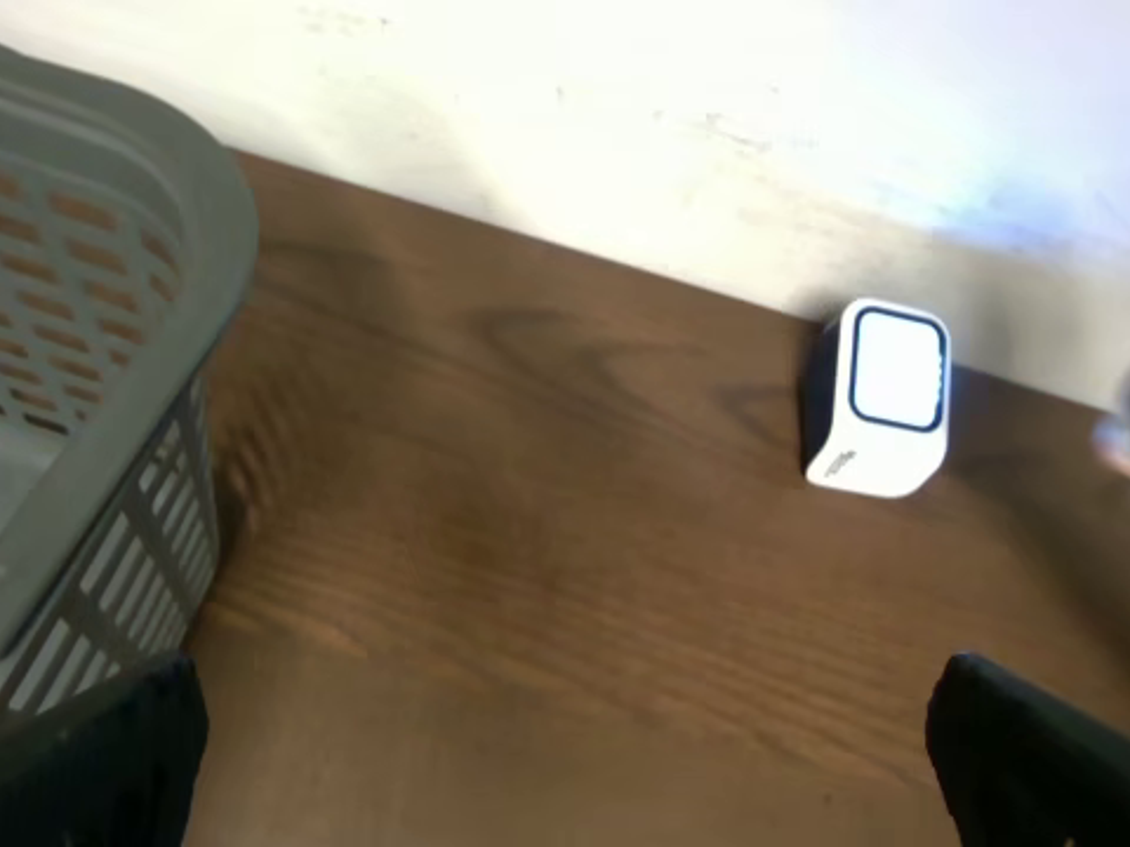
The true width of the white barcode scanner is 10 centimeters.
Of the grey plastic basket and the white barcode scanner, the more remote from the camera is the white barcode scanner.
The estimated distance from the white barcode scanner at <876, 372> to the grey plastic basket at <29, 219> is 50 centimeters.
